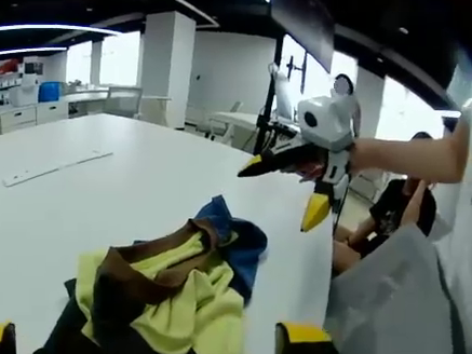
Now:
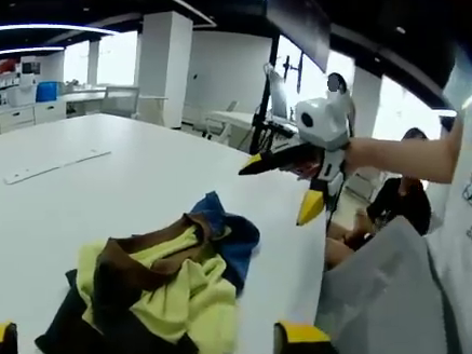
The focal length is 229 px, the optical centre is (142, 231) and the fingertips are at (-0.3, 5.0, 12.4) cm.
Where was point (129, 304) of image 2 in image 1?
[130, 319]
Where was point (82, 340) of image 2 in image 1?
out of view
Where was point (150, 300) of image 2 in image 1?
[154, 314]
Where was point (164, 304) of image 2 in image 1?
[169, 319]
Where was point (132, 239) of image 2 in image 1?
[134, 247]
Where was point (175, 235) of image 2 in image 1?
[180, 243]
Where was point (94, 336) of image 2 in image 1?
[93, 349]
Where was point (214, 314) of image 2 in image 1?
[221, 326]
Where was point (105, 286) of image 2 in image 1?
[105, 299]
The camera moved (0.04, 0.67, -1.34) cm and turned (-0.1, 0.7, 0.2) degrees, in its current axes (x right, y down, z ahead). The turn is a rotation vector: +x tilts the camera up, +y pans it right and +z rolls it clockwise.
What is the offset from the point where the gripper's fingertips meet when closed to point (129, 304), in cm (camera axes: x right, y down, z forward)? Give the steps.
In image 1: (130, 319)
Lens distortion: small
With the camera's turn undone = (130, 319) rotated by (0.1, -0.7, -0.2) degrees = (128, 319)
Parallax in y = 319 - 304 = 15 px
Pixels from centre = 319 - 231 = 88 px
Depth = (focal length · move down - pixels from centre · move ahead) / parallax = (229 · 0.67 - 88 · (-1.34)) / 15 = (153.43 - (-117.92)) / 15 = 271.35 / 15 = 18.1 cm
Right of the camera ≈ -1.1 cm
Down from the camera ≈ 6.0 cm
Offset = (right, down, depth) - fingertips = (-1.1, 6.0, 18.1) - (-0.3, 5.0, 12.4) = (-0.8, 1.0, 5.7) cm
Between the fingers? no
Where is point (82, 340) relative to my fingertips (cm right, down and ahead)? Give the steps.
In image 1: out of view, so can't triangulate
Depth ≈ 16.9 cm
Right of the camera ≈ -5.0 cm
Down from the camera ≈ 9.0 cm
Offset = (right, down, depth) - fingertips = (-5.0, 9.0, 16.9) - (-0.3, 5.0, 12.4) = (-4.7, 4.0, 4.5) cm
Between the fingers? no
